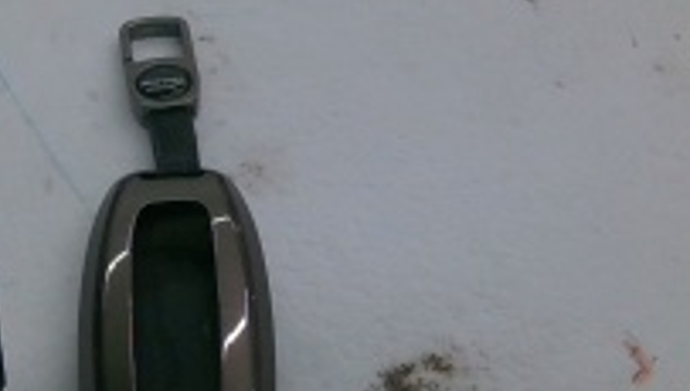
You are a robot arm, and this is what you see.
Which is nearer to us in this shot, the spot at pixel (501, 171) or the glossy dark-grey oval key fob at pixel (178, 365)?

the glossy dark-grey oval key fob at pixel (178, 365)

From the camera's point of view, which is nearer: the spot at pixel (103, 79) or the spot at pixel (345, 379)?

the spot at pixel (345, 379)

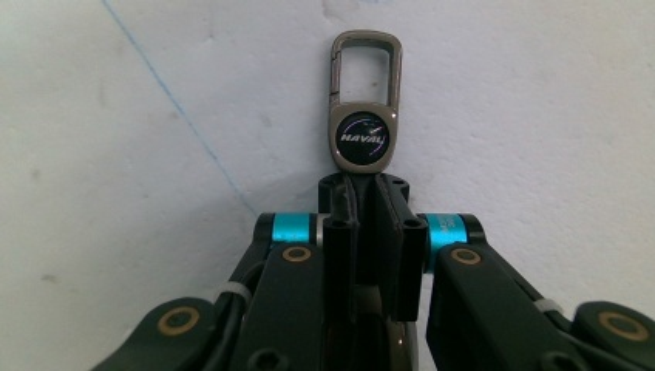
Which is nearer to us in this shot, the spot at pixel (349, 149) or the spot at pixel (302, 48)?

the spot at pixel (349, 149)

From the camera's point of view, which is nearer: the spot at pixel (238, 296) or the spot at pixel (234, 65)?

the spot at pixel (238, 296)

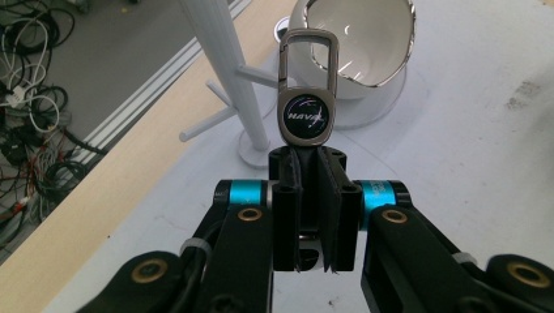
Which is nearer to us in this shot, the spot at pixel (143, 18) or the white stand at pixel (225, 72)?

the white stand at pixel (225, 72)

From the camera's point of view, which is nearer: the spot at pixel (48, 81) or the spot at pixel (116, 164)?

the spot at pixel (116, 164)

